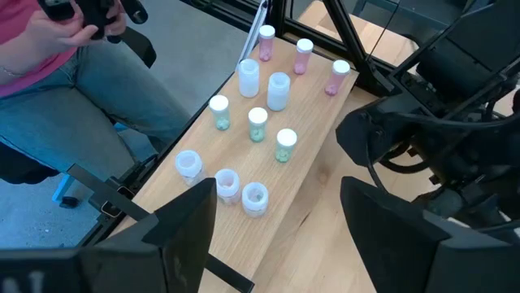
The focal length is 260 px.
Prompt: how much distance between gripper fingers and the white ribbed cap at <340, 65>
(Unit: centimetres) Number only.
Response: 35.6

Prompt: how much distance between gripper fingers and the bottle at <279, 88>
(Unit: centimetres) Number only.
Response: 31.0

